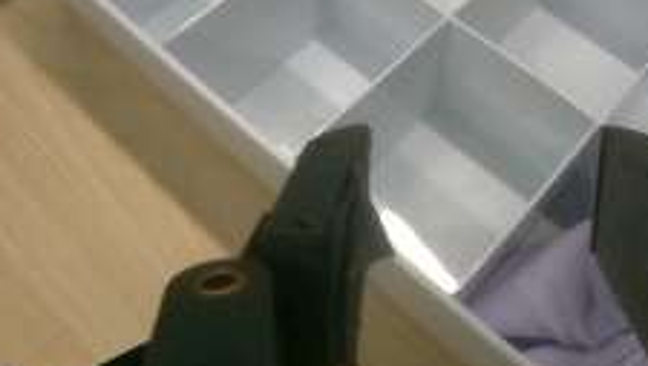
### Is the surface at [519, 358] or the lilac cloth at [551, 312] the nearer one?
The surface at [519, 358]

### Does the surface at [537, 341] appear closer to the camera than the surface at [447, 246] in this picture? True or false?
True

### Give me the range from the camera to the surface at [44, 134].
About 26.7 centimeters

### What is the depth value of the surface at [531, 243]?
About 21.8 centimeters

### For this image, determine the depth of the surface at [586, 306].
About 18.7 centimeters

